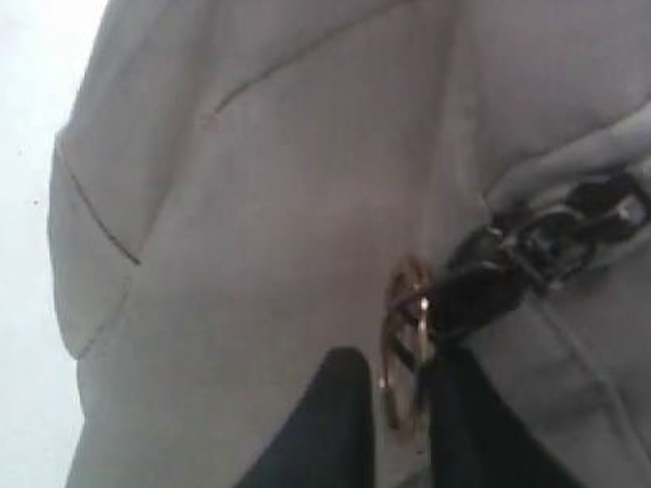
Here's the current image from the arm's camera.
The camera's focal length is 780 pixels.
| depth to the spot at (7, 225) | 40.1 centimetres |
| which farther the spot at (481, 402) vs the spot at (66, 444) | the spot at (66, 444) |
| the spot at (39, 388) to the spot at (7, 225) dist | 9.2 centimetres |
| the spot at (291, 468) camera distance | 8.6 centimetres |
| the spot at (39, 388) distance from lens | 35.3 centimetres |
